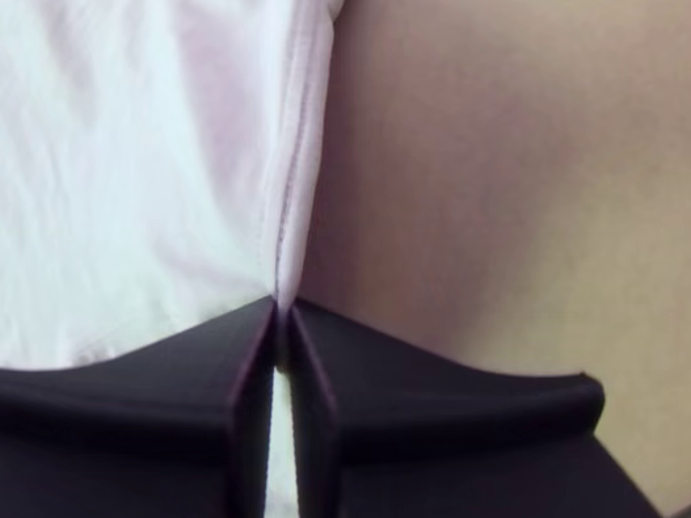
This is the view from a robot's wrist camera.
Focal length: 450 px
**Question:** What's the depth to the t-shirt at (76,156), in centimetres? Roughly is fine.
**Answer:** 21 cm

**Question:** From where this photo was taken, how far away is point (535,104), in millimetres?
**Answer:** 154 mm

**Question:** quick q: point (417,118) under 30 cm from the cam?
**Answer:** yes

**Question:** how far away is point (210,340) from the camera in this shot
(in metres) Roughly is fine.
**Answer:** 0.07 m

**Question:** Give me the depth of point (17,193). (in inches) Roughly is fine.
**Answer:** 9 in

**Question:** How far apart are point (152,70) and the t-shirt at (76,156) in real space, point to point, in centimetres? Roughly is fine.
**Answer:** 7 cm

